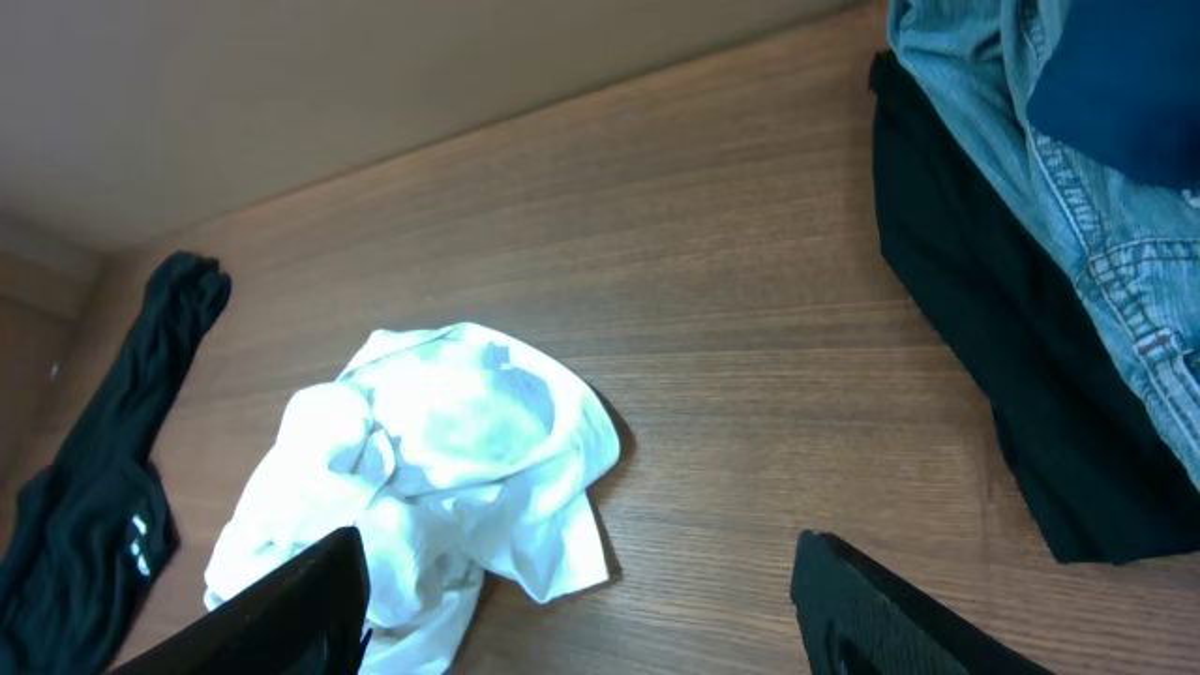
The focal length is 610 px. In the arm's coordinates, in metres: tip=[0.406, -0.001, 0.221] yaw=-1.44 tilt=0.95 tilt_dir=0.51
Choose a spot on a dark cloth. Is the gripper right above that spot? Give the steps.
Dark cloth: pixel (1110, 494)
Going straight down, the gripper lands at: (824, 598)
Gap right in the picture ≈ 0.109 m
Gap up in the picture ≈ 0.032 m
Picture right, in the arm's axes = (cos(yaw), sin(yaw)) = (cos(-1.44), sin(-1.44)) = (0.130, -0.991)
Picture up, in the arm's axes = (-sin(yaw), cos(yaw)) = (0.991, 0.130)
Move = gap right × picture right + gap up × picture up = 0.109 × (0.130, -0.991) + 0.032 × (0.991, 0.130) = (0.046, -0.104) m
Goal = tip + move = (0.406, -0.001) + (0.046, -0.104) = (0.452, -0.105) m
Length of the move = √(0.046² + (-0.104)²) = 0.114 m
Lined up (within 0.02 m)? 0.114 ≥ 0.02, so no
